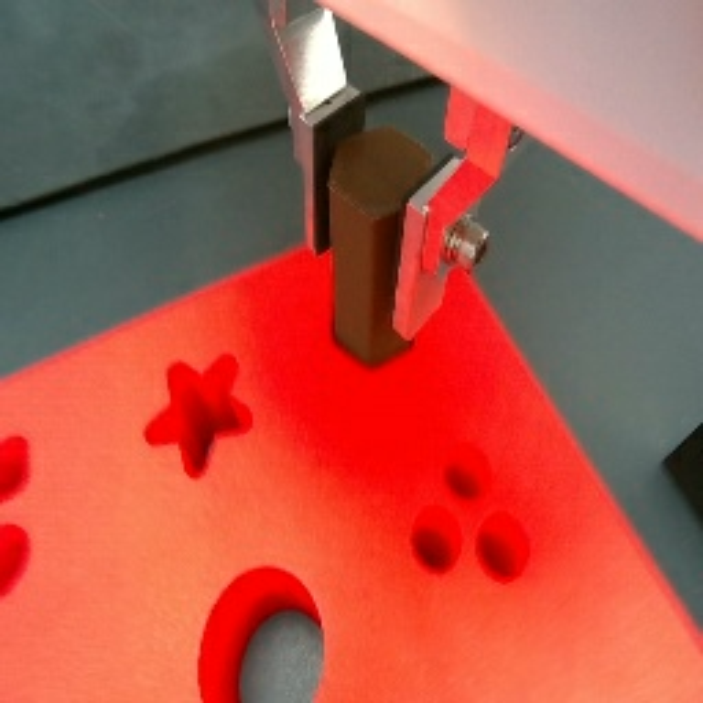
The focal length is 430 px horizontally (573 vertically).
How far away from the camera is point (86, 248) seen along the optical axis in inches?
10.42

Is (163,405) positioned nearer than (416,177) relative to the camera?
No

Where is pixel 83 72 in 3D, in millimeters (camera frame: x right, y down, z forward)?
(-165, -135, 271)

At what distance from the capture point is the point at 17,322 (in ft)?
0.786

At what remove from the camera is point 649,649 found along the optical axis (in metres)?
0.117

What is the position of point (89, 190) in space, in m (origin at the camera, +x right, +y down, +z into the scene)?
(-0.172, -0.083, 0.289)

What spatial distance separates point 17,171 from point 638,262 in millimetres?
382

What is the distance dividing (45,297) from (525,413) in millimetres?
259

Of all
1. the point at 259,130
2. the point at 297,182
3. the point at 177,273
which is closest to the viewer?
the point at 177,273

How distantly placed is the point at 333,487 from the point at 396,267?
56mm

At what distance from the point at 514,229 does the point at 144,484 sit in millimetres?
225

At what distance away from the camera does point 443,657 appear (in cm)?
11.7

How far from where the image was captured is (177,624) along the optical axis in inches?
4.83

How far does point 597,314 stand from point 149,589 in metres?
0.230

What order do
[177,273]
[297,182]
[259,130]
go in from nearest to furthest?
1. [177,273]
2. [297,182]
3. [259,130]

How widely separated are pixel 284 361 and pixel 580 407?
0.143 metres

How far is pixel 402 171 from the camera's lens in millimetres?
127

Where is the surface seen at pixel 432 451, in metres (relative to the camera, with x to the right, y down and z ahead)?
(0.030, 0.025, 0.145)

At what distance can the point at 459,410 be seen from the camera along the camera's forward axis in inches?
5.97

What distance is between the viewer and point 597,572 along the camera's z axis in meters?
0.125

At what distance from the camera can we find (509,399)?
152 millimetres

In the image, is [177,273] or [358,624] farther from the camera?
[177,273]

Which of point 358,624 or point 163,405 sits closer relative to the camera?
point 358,624
